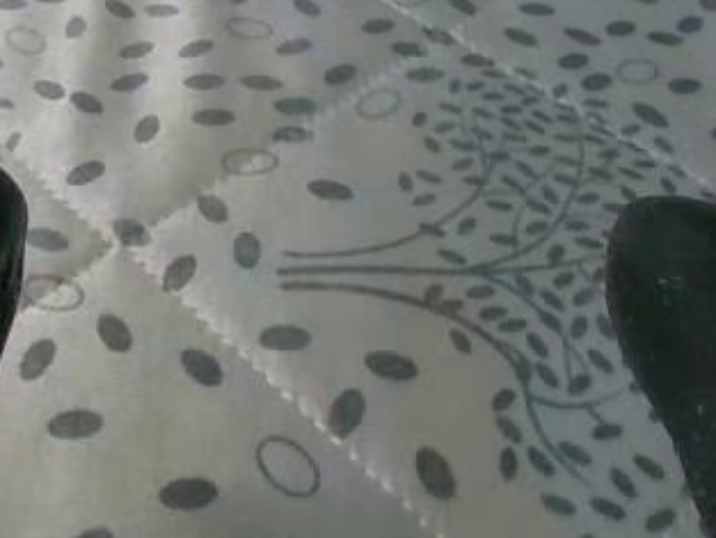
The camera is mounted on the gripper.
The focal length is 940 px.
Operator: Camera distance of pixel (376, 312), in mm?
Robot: approx. 176 mm
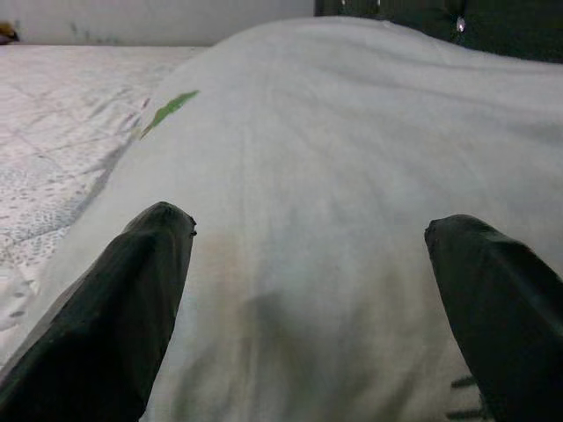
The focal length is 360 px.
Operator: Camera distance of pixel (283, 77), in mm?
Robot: approx. 235 mm
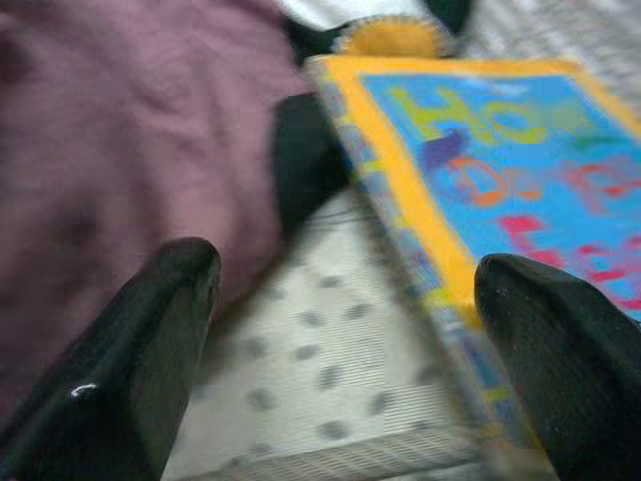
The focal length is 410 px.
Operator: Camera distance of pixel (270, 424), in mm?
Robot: approx. 119 mm
